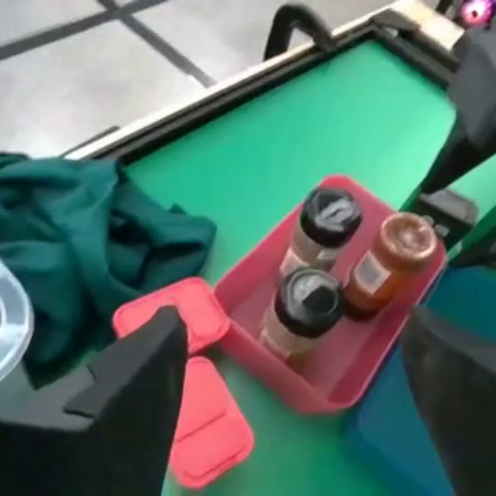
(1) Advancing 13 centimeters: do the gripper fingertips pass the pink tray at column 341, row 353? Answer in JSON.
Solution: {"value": false}
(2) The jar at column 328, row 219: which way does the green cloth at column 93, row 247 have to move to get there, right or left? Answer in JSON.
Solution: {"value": "right"}
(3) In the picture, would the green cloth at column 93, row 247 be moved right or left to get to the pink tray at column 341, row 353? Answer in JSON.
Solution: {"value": "right"}
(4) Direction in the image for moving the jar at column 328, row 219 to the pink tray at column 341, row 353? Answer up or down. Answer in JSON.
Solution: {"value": "down"}
